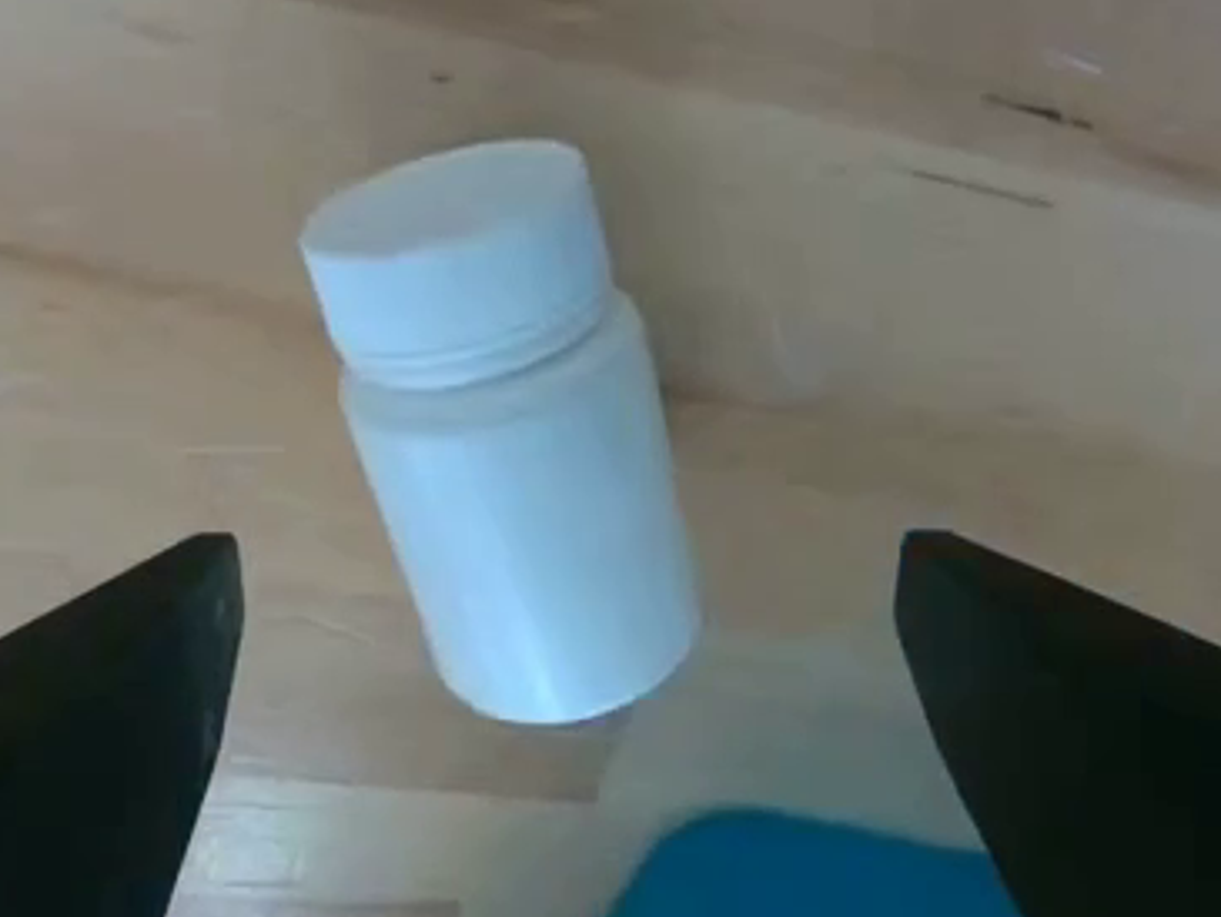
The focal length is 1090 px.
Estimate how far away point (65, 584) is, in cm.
17.6
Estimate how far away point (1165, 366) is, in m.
0.183
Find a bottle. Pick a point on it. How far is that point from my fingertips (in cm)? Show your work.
Where the fingertips would meet: pixel (596, 589), depth ~ 10.9 cm
Bottle: pixel (503, 399), depth ~ 12.5 cm
Ahead = object depth - fingertip depth = 12.5 - 10.9 = 1.6 cm
Right of the fingertips ~ -0.9 cm
Down from the fingertips ~ -1.9 cm
Distance = sqrt(ahead**2 + right**2 + down**2) = sqrt(1.6**2 + (-0.9)**2 + (-1.9)**2) = 2.6 cm
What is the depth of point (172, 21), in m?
0.139
